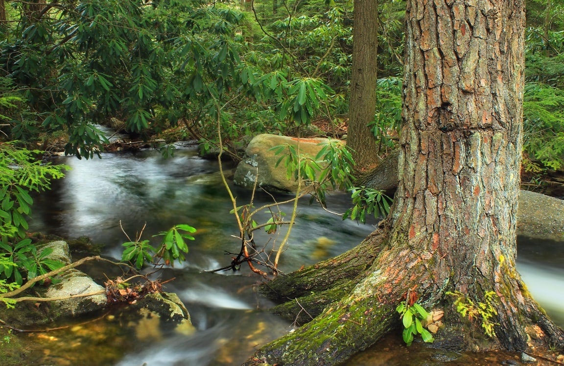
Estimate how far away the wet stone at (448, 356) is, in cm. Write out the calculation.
Edges: (431, 356), (461, 356)
Actual span ≈ 16.8 cm
Apparent span = 461 - 431 = 30 px
Focal length ≈ 400 px
Depth = focal length × actual span / apparent span = 400 × 16.8 / 30 = 224.0 cm
